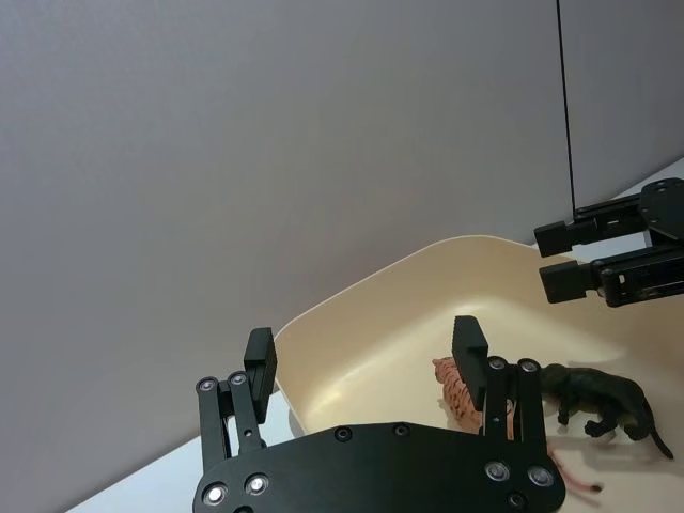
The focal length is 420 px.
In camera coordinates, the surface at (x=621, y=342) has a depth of 320 millimetres.
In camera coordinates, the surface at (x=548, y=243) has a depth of 271 millimetres.
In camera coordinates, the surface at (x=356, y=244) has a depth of 421 millimetres.
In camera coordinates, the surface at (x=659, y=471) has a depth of 255 millimetres.
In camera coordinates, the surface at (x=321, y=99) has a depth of 365 millimetres.
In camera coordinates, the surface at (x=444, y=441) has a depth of 115 millimetres.
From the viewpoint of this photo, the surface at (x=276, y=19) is 331 millimetres away.
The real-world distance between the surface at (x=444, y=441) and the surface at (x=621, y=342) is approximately 276 millimetres.
